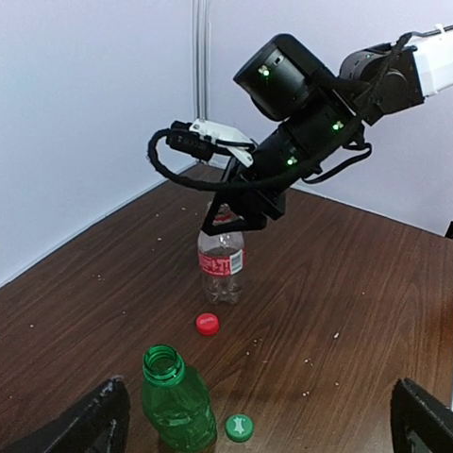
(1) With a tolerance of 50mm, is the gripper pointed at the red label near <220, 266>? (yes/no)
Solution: no
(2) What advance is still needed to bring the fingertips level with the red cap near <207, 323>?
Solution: 263mm
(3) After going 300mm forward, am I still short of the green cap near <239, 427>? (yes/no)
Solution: no
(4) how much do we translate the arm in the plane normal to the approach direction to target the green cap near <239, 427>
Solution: left by 21mm, down by 220mm
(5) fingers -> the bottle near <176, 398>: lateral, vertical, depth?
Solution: left by 62mm, down by 111mm, forward by 79mm
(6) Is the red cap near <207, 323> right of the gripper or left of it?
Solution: left
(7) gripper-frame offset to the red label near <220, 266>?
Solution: left by 49mm, down by 110mm, forward by 280mm
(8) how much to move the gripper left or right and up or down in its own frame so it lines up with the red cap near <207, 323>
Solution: left by 70mm, down by 189mm
